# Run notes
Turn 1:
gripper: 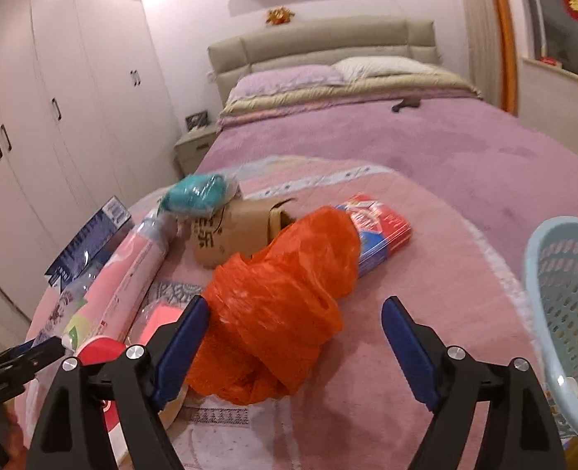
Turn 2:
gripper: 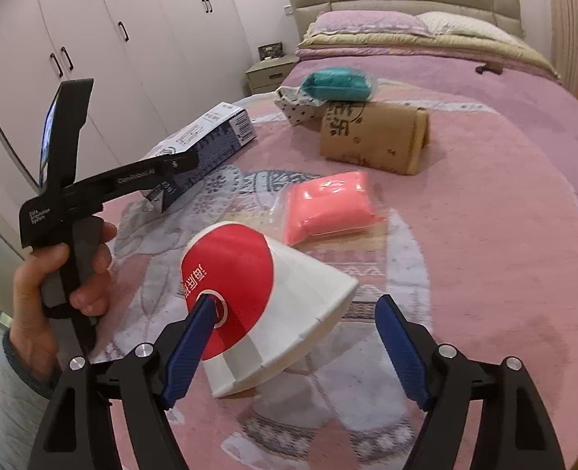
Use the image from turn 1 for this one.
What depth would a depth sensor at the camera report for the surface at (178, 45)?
1.603 m
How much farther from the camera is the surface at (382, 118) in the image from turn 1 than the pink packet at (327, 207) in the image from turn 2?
0.846 m
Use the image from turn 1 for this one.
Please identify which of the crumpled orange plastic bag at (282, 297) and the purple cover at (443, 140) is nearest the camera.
the crumpled orange plastic bag
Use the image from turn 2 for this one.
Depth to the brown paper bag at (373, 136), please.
0.170 m
